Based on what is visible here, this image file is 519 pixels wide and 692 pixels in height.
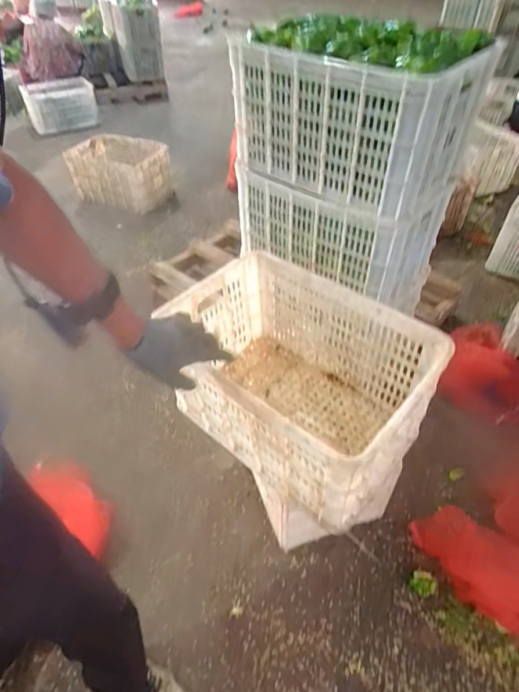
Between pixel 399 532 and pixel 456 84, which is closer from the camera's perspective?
pixel 456 84

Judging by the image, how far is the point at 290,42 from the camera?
88.5cm

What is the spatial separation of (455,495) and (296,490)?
2.045 feet

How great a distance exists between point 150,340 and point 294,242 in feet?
1.94

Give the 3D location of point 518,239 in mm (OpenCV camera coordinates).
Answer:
(1084, -449, 1738)

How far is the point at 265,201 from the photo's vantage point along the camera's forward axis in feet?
3.52

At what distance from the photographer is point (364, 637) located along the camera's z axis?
95.8cm

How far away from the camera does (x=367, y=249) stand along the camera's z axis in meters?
1.00

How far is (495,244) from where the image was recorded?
190.1 cm

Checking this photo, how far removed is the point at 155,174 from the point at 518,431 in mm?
1921

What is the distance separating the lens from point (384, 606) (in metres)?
1.00

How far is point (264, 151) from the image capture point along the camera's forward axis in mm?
1022

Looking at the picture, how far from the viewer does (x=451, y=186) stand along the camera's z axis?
3.460 ft

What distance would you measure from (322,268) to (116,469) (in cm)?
85.3

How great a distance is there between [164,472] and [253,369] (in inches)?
17.91

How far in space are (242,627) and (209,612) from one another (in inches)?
3.39

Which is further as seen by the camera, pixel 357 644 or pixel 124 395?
pixel 124 395

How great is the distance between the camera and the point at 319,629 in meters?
0.97

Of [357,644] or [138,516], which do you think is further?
[138,516]

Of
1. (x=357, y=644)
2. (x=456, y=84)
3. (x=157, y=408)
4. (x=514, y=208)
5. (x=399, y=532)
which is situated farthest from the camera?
(x=514, y=208)

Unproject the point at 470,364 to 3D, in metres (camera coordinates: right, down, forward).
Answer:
(0.680, 0.058, 1.339)

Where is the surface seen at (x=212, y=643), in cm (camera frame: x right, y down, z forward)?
(-10.7, 67.6, 95.0)

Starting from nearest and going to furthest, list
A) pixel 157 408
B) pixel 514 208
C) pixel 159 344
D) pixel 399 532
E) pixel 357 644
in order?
pixel 159 344 → pixel 357 644 → pixel 399 532 → pixel 157 408 → pixel 514 208
